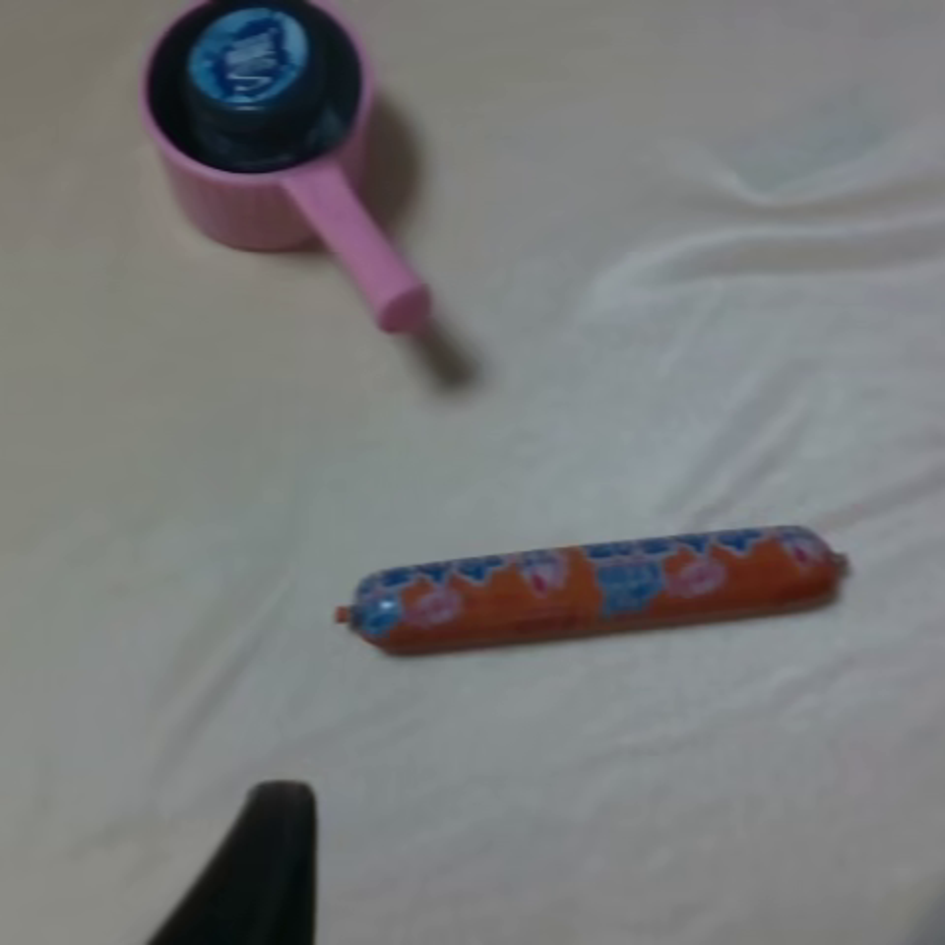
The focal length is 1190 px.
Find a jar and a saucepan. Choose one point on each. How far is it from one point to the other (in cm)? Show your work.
Jar: at (251, 62), depth: about 40.7 cm
Saucepan: at (247, 205), depth: about 44.1 cm
Gap in the image plane: about 4.1 cm
Depth gap = 44.1 - 40.7 = 3.4 cm
Straight-line distance = sqrt(gap in the image plane^2 + depth gap^2) = sqrt(4.1^2 + 3.4^2) = 5.3 cm
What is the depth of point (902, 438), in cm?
44.7
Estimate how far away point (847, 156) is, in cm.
48.9
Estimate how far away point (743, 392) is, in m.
0.454
